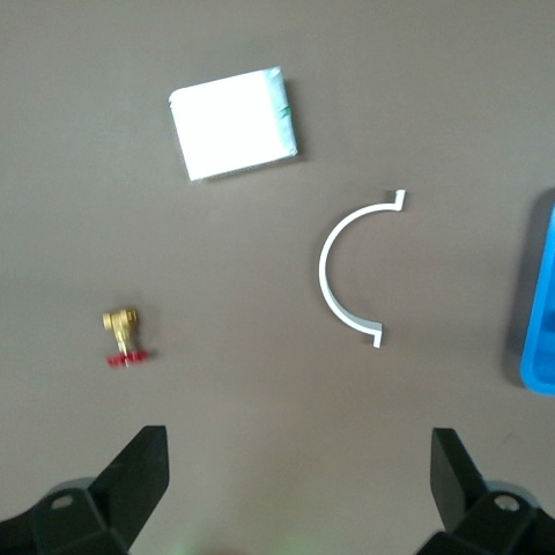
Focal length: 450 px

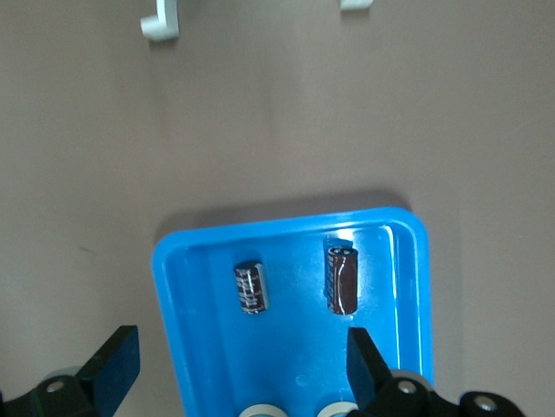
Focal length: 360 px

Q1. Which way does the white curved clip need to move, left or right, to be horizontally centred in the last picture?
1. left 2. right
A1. 2.

